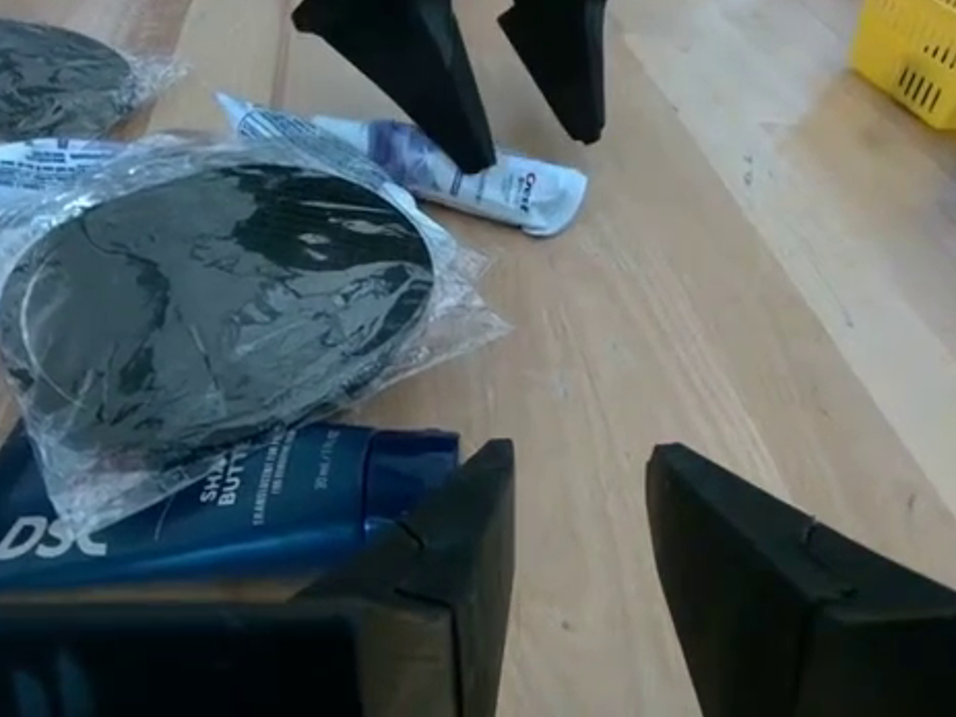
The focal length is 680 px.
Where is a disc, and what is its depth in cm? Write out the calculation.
Location: (213, 304)
Endpoints: (10, 374), (422, 237)
Size in pixels = √((422 − 10)² + (374 − 237)²) = 434 px
True size ≈ 9.5 cm
Depth = focal length × true size / size in pixels = 680 × 9.5 / 434 = 14.9 cm
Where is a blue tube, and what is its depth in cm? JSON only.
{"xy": [310, 488], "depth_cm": 13.0}
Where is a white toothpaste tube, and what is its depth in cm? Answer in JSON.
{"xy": [525, 193], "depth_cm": 23.4}
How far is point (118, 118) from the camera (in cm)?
24.5
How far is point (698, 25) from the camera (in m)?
0.43
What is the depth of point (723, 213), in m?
0.28
